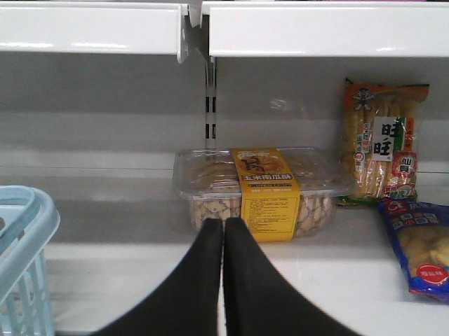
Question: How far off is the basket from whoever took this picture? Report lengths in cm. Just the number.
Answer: 26.8

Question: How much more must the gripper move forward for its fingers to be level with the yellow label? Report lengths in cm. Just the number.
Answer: 28.9

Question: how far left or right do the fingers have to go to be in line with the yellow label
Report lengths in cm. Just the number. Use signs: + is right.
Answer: 6.1

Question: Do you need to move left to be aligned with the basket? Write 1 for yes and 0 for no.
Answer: 1

